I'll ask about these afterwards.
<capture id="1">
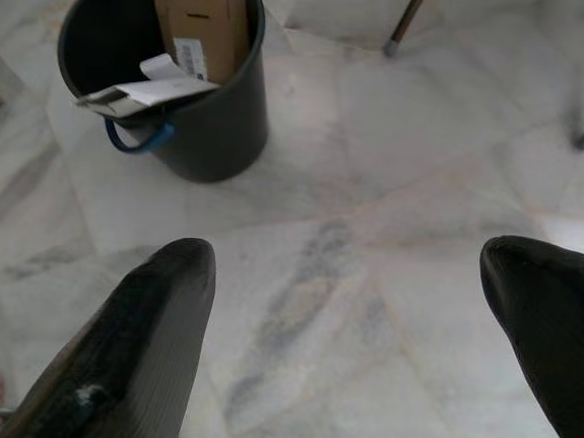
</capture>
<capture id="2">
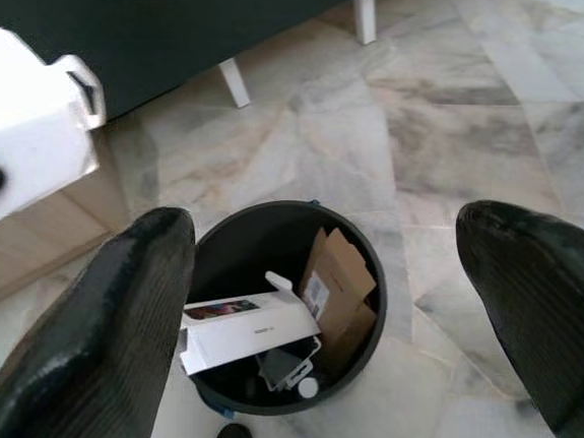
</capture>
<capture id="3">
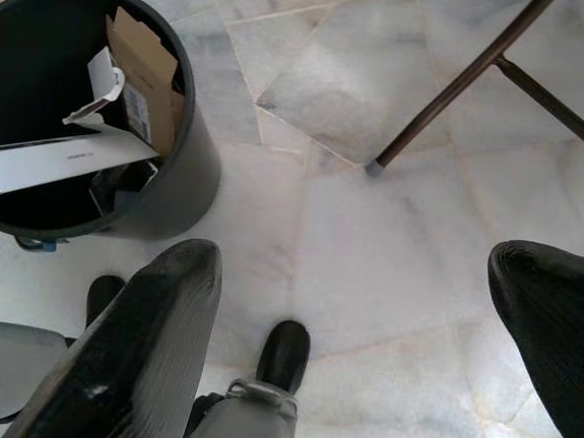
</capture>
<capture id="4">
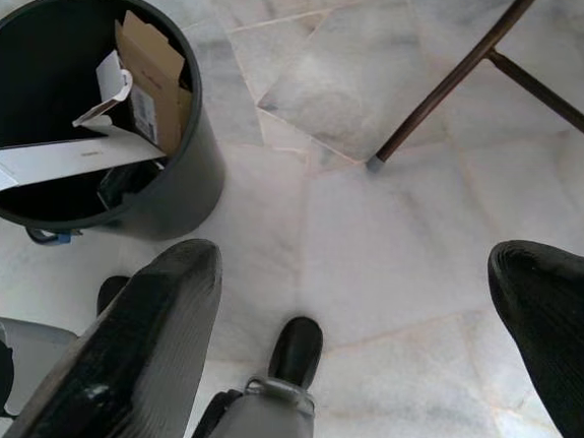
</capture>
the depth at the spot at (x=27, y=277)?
70.1 cm.
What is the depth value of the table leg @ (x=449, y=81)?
67.0 cm.
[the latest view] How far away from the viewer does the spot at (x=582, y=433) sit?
7.2 cm.
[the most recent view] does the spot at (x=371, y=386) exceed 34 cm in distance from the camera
Yes.
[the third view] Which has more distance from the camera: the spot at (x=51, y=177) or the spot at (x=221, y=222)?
The spot at (x=221, y=222).
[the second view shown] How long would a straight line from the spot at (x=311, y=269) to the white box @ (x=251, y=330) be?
13.9 cm.
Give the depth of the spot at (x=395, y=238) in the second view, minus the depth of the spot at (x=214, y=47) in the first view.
18.4 cm.
